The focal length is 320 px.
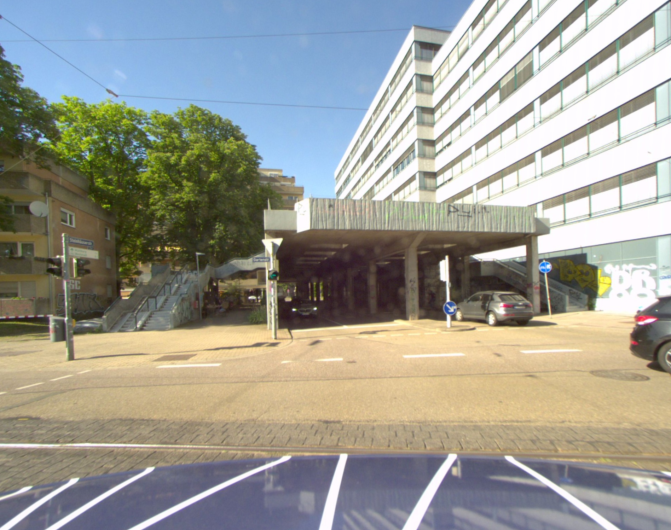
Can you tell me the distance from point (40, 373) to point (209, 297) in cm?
1843

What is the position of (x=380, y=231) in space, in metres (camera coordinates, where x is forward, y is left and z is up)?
(15.59, -2.20, 1.55)

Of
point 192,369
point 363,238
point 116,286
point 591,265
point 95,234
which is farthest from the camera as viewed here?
point 116,286

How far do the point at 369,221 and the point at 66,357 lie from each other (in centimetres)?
1253

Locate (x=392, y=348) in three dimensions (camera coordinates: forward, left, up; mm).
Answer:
(9642, -1770, -2575)

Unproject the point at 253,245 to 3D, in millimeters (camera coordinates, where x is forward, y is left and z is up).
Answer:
(39802, 9837, 2305)

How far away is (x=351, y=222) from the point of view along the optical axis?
635 inches

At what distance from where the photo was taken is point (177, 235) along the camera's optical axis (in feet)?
106

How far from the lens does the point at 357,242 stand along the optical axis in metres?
18.3

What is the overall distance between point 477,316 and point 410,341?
5830 mm

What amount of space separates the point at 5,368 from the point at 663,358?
15109 millimetres

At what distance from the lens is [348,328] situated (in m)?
16.2

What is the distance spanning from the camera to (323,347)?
10729mm

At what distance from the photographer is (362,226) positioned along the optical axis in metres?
15.4

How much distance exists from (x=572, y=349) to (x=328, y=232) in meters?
11.0

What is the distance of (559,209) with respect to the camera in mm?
21760

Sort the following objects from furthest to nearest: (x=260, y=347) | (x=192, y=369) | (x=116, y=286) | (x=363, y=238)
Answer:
(x=116, y=286) → (x=363, y=238) → (x=260, y=347) → (x=192, y=369)

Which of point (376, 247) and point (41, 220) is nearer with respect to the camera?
point (376, 247)

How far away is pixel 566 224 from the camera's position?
68.9 feet

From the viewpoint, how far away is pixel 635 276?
1687cm

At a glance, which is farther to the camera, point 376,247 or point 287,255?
point 287,255

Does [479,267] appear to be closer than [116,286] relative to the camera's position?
Yes

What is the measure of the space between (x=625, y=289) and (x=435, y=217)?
11.8 meters
